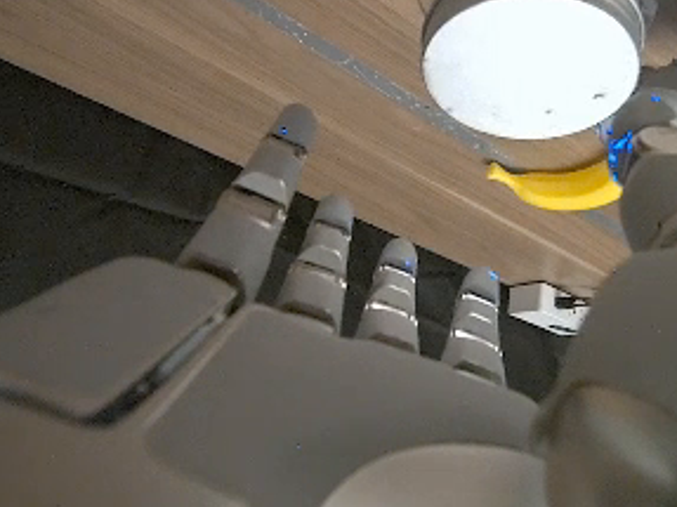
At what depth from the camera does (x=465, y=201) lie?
58.8 cm

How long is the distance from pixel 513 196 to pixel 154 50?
0.370m

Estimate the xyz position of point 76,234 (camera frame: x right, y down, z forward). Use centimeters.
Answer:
(-24.3, -1.9, 55.1)

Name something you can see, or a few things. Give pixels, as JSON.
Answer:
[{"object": "white lid", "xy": [531, 55]}]

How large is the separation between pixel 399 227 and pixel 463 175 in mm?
179

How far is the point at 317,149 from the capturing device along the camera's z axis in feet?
1.828

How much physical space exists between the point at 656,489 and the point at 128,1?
17.79 inches

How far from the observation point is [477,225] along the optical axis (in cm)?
64.2

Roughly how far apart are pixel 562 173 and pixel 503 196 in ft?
0.275

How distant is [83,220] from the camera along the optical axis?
1.823 ft

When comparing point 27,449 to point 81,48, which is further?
point 81,48

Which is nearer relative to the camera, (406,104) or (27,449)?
(27,449)

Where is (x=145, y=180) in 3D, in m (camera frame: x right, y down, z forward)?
(-0.194, -0.073, 0.583)

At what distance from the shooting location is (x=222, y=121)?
54.5 centimetres

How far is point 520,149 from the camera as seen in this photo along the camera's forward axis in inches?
18.52

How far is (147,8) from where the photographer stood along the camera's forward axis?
0.413 m

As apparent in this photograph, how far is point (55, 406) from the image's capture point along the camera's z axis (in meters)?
0.062
